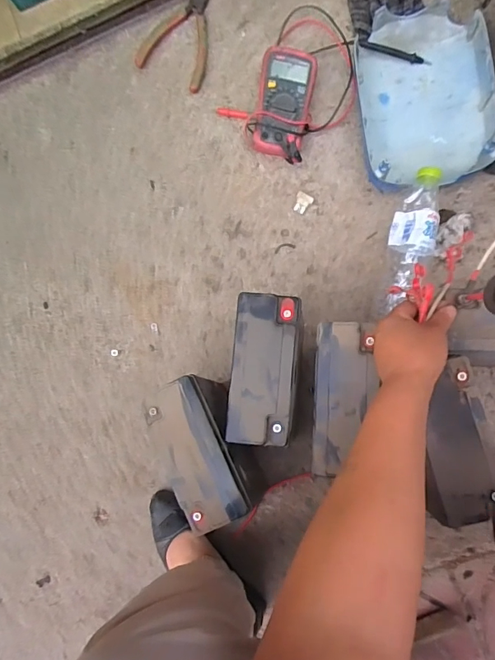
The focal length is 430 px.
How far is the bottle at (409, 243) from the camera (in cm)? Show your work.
Edges: (434, 167), (422, 319)
True size ≈ 21.5 cm
Size in pixels = √((434 − 422)² + (319 − 167)²) = 152 px
Depth = focal length × true size / size in pixels = 430 × 21.5 / 152 = 60.8 cm
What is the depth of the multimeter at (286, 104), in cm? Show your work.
Edges: (294, 48), (272, 155)
True size ≈ 16.0 cm
Size in pixels = √((294 − 272)² + (155 − 48)²) = 109 px
Depth = focal length × true size / size in pixels = 430 × 16.0 / 109 = 63.1 cm
